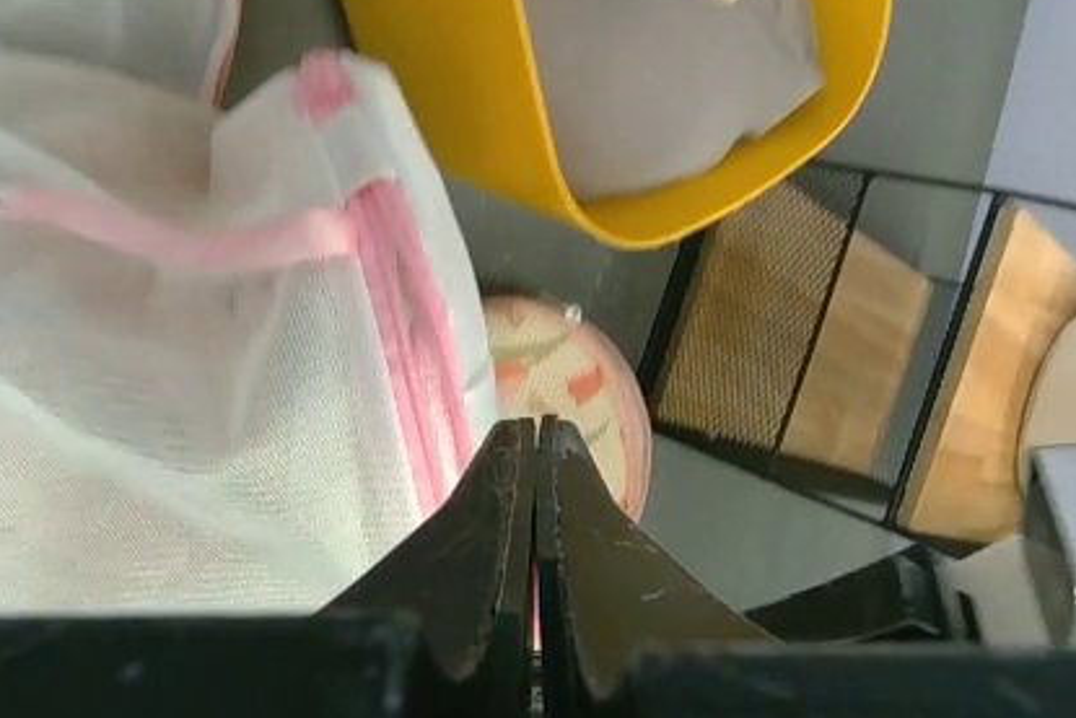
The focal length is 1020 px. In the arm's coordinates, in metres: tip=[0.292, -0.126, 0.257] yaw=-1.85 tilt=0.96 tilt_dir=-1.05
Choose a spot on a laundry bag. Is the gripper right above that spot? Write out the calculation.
Laundry bag: at (105, 346)
Spot straight below the gripper: (247, 337)
Offset right in the image ≈ -0.019 m
Offset up in the image ≈ -0.003 m
Image right, in the arm's axes = (cos(yaw), sin(yaw)) = (cos(-1.85), sin(-1.85)) = (-0.276, -0.961)
Image up, in the arm's axes = (-sin(yaw), cos(yaw)) = (0.961, -0.276)
Move = offset right × image right + offset up × image up = -0.019 × (-0.276, -0.961) + (-0.003) × (0.961, -0.276) = (0.002, 0.019) m
Target = tip + move = (0.292, -0.126) + (0.002, 0.019) = (0.294, -0.107) m
Length of the move = √(0.002² + 0.019²) = 0.019 m
Lined up (within 0.02 m)? 0.019 < 0.02, so yes
